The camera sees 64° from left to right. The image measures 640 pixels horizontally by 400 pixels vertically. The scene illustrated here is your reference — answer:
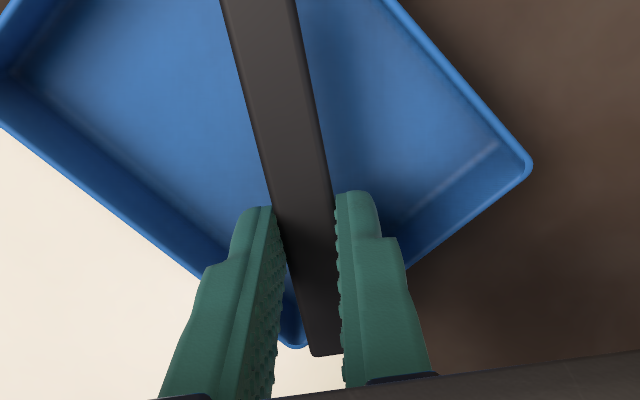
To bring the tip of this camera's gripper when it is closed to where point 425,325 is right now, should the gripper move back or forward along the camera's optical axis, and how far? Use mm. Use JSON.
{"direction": "forward", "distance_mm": 50}

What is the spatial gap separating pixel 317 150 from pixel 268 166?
1.4 centimetres

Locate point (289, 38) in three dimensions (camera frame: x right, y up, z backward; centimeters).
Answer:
(-0.7, 3.9, -12.4)

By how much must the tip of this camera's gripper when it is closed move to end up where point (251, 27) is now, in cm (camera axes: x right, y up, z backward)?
(-1.4, 5.0, 3.0)

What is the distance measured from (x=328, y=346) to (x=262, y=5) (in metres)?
0.106

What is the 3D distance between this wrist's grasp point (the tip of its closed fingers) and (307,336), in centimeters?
3.8

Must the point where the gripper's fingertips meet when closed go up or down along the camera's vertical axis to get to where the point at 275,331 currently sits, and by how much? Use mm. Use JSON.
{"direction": "down", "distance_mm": 23}

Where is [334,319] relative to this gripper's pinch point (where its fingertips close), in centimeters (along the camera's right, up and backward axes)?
(0.8, -3.0, -0.9)

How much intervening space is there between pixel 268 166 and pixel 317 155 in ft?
0.045

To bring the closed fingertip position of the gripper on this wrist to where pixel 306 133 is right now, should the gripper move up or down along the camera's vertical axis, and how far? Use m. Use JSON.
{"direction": "up", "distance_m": 0.026}

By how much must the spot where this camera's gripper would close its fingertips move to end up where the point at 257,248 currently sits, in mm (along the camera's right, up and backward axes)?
(-13, -4, 26)

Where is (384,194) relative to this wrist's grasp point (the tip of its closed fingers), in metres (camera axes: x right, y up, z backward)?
(0.025, 0.010, -0.021)

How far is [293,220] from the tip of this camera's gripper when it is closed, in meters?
0.009

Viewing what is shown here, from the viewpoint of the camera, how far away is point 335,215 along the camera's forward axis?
13.9 centimetres

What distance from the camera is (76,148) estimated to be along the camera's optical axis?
0.512 feet

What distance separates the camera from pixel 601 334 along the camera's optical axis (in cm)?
20.4

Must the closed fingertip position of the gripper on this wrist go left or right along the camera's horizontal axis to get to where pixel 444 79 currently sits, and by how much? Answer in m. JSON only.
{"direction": "right", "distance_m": 0.041}

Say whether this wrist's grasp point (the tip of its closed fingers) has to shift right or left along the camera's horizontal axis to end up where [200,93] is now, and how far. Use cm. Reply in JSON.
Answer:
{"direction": "left", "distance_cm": 3.4}

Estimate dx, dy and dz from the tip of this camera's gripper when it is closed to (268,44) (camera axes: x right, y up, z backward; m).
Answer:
(-0.010, 0.046, 0.028)

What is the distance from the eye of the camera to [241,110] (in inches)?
6.35
